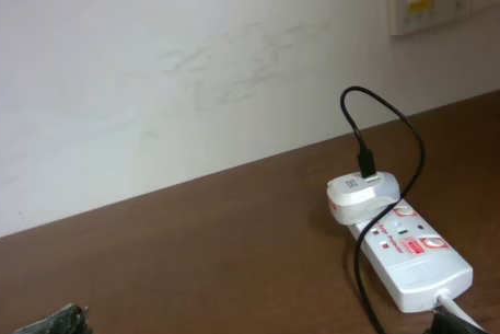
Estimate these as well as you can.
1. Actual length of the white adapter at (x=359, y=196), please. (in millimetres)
71 millimetres
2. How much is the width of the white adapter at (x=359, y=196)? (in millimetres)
51 millimetres
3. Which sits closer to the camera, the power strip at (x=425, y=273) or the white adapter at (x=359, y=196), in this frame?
The power strip
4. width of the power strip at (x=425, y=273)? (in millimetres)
93 millimetres
